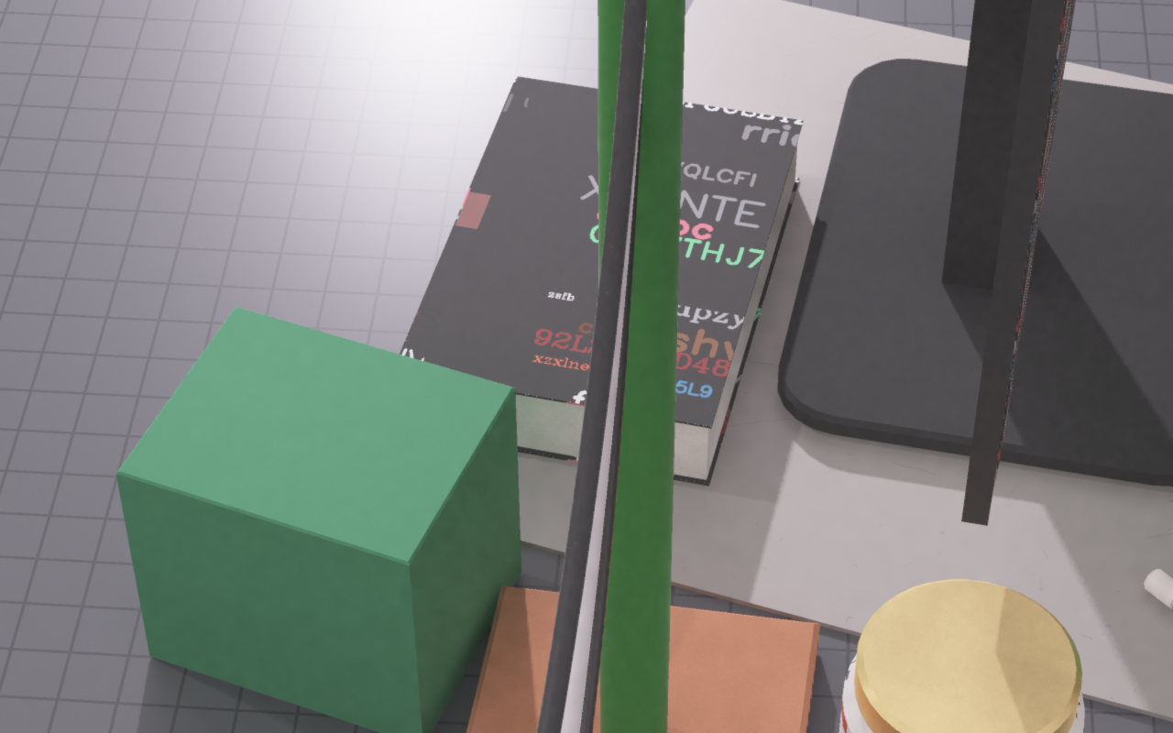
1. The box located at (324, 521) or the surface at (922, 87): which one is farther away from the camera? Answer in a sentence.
Between the box located at (324, 521) and the surface at (922, 87), the one lying at greater depth is the surface at (922, 87).
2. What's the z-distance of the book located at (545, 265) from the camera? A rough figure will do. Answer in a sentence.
The range from the camera to the book located at (545, 265) is 106 centimetres.
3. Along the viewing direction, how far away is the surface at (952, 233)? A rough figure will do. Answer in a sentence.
The surface at (952, 233) appears at a camera distance of 107 centimetres.
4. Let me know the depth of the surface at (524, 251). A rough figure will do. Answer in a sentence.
Relative to the camera, the surface at (524, 251) sits at a depth of 107 centimetres.
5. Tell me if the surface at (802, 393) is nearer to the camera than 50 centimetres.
nope
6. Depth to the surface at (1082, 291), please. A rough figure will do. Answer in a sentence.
Along the camera's viewing axis, the surface at (1082, 291) is 108 centimetres out.
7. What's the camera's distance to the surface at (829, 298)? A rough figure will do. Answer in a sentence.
The camera sees the surface at (829, 298) at a depth of 108 centimetres.
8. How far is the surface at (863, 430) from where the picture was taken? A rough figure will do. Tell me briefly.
The depth at the surface at (863, 430) is 103 centimetres.
